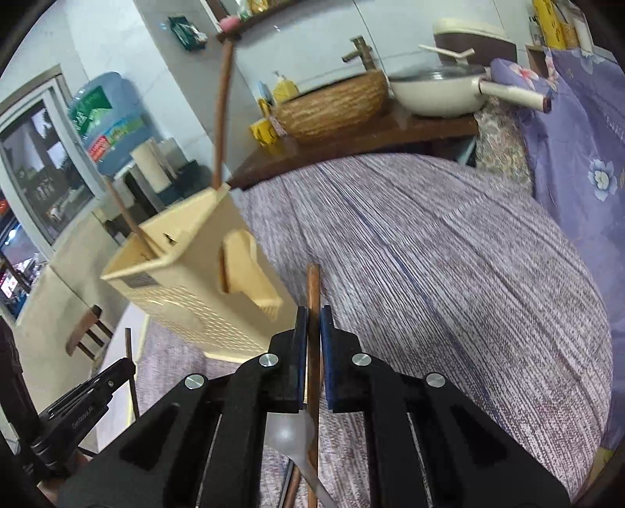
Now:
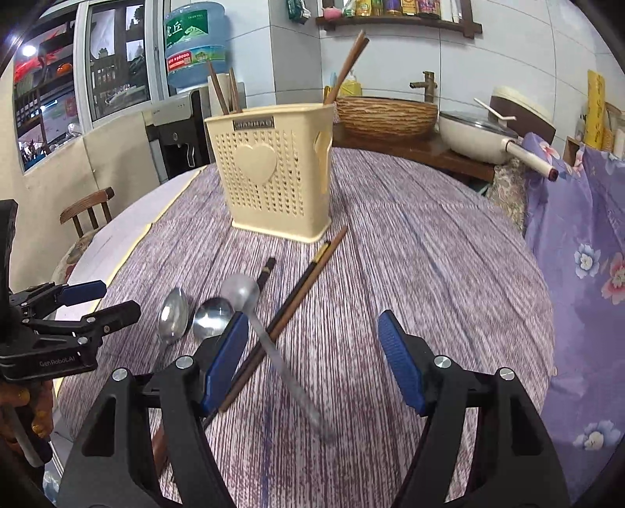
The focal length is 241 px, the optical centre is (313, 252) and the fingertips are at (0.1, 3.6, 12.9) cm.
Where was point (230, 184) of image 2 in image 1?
[175, 328]
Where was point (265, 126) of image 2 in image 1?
[151, 284]
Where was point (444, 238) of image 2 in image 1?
[462, 286]
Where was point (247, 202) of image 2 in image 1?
[202, 341]
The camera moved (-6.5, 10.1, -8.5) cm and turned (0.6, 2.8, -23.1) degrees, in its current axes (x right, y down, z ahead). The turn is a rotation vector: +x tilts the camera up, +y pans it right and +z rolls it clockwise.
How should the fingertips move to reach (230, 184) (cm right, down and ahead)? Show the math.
In image 1: (175, 328)
Lens distortion: too large to triangulate
Depth by eye ≈ 28.1 cm
Right of the camera ≈ -10.4 cm
Down from the camera ≈ -8.5 cm
Offset = (right, down, depth) − fingertips = (-10.4, -8.5, 28.1) − (0.1, 3.6, 12.9) = (-10.5, -12.1, 15.2) cm
Would closing now pinch that exact spot? no
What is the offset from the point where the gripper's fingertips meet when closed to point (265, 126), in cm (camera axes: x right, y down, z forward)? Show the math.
In image 1: (151, 284)
Lens distortion: too large to triangulate
Depth by eye ≈ 21.1 cm
Right of the camera ≈ -4.7 cm
Down from the camera ≈ -12.4 cm
Offset = (right, down, depth) − fingertips = (-4.7, -12.4, 21.1) − (0.1, 3.6, 12.9) = (-4.8, -16.0, 8.2) cm
Would closing now pinch that exact spot? no
